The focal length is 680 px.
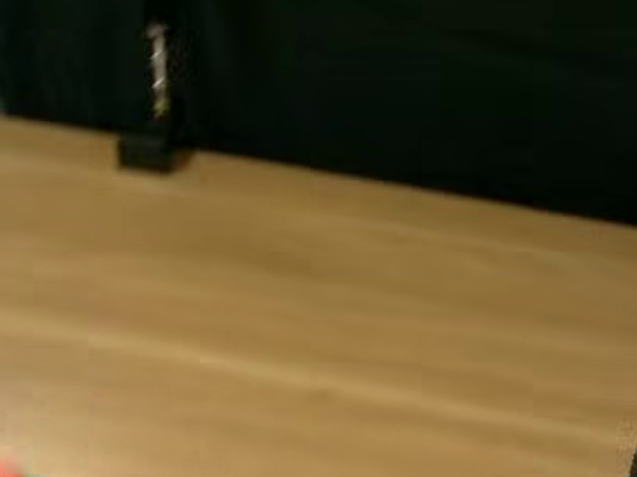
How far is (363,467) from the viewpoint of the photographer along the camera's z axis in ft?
1.255

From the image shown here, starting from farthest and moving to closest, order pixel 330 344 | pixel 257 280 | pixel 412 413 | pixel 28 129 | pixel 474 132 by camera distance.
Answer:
pixel 474 132, pixel 28 129, pixel 257 280, pixel 330 344, pixel 412 413

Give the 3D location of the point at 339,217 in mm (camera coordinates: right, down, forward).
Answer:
(17, -17, 560)

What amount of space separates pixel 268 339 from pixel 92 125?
0.399 m

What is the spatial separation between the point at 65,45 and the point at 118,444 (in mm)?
459

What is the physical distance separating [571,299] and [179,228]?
30.5 cm

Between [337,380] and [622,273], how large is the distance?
0.264 metres

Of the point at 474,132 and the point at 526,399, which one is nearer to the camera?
the point at 526,399

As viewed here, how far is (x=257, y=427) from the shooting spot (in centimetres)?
39.6

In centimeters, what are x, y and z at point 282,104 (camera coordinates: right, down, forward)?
(-3.8, -13.8, 69.3)

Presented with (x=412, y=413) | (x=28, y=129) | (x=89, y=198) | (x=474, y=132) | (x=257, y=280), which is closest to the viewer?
(x=412, y=413)

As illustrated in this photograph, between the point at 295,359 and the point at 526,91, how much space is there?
35.4 centimetres

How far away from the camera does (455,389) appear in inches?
17.07

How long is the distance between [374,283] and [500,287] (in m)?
0.097

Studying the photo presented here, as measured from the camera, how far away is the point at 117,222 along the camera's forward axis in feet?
1.728

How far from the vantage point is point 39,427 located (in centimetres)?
38.1

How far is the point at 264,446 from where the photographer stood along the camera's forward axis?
1.269 feet

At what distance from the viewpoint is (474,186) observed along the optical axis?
2.292 feet

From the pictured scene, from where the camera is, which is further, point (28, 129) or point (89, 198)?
point (28, 129)

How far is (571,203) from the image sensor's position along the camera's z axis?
0.685m

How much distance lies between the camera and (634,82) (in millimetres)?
601

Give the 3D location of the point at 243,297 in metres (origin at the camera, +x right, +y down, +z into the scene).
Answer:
(-0.053, 0.042, 0.478)

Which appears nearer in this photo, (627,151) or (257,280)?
(257,280)
